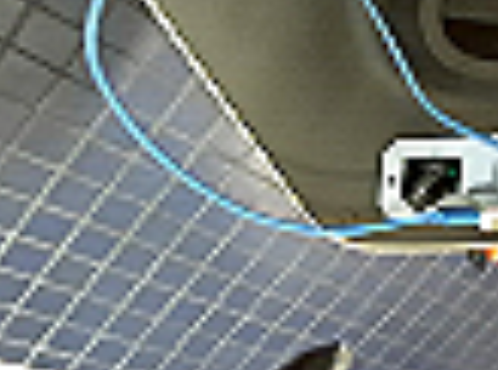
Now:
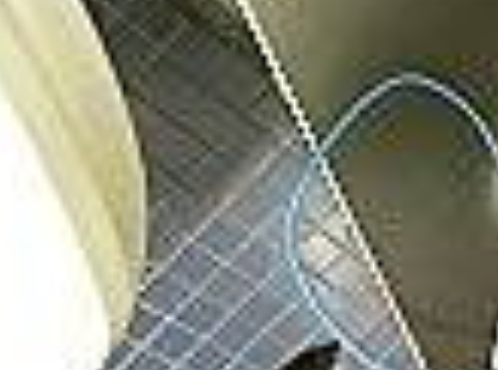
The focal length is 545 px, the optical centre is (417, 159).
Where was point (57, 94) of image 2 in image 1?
out of view
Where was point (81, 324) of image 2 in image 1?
out of view
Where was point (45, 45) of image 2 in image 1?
out of view
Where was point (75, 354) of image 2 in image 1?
out of view
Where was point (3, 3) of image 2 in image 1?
out of view
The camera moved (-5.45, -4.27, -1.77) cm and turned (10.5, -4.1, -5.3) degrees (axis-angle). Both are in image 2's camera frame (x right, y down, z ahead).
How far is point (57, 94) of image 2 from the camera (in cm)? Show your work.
Match in image 1: out of view, so can't triangulate
Depth by eye ≈ 16.2 cm
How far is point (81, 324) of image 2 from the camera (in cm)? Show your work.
Match in image 1: out of view, so can't triangulate
Depth by eye ≈ 17.1 cm
